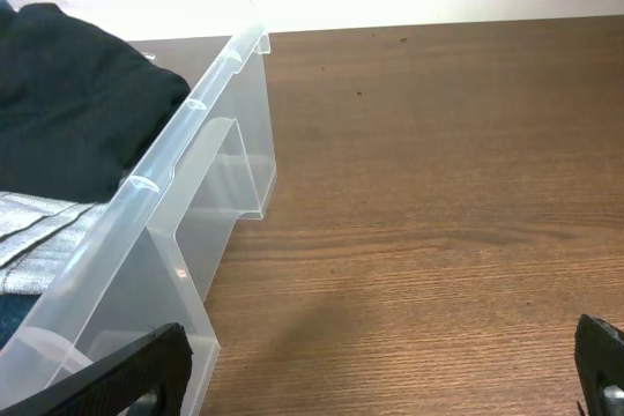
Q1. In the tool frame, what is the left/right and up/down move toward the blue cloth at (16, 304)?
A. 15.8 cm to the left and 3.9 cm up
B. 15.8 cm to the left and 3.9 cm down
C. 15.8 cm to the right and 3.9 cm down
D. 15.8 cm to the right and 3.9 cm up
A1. B

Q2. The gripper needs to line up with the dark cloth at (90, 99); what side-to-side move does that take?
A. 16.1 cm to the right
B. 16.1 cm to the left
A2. B

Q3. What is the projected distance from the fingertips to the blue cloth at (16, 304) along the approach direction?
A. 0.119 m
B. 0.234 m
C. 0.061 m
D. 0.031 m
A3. C

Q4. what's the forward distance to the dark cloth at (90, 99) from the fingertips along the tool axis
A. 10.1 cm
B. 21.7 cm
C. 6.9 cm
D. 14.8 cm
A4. D

